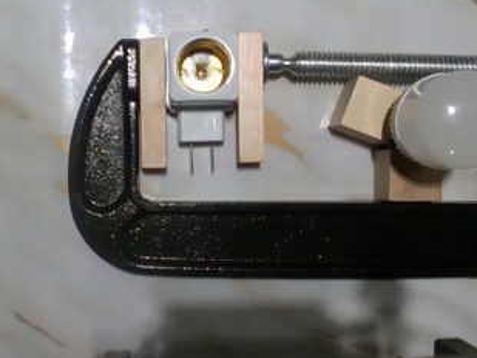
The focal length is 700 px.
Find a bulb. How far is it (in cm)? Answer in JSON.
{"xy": [453, 119], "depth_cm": 34.4}
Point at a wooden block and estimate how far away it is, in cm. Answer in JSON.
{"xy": [368, 99], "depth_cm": 39.7}
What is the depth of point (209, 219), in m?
0.41
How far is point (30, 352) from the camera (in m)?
0.43
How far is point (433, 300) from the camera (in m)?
0.43
